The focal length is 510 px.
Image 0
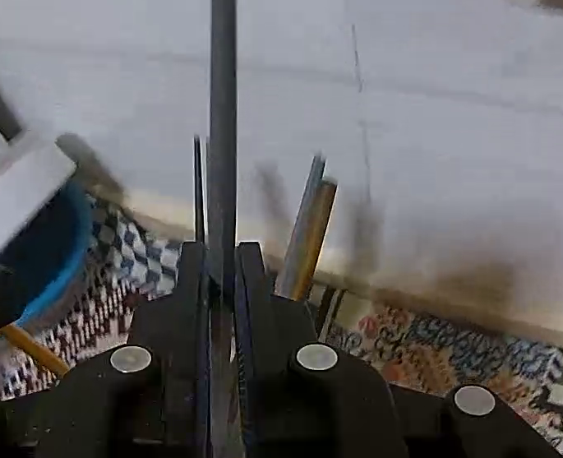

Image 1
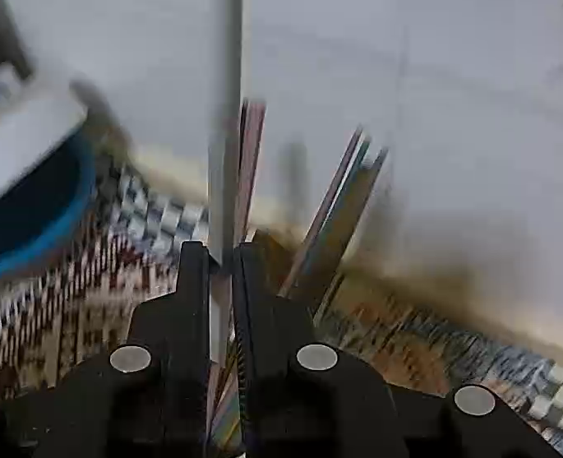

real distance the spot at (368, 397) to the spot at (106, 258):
38.3 cm
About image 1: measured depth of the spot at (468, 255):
31.7 cm
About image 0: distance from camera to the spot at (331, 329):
37.9 cm
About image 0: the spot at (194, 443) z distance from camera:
7.1 cm
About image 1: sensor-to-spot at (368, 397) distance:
7.4 cm
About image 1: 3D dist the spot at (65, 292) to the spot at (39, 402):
36.1 cm
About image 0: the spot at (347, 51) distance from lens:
23.5 cm
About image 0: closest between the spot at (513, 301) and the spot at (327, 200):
The spot at (327, 200)
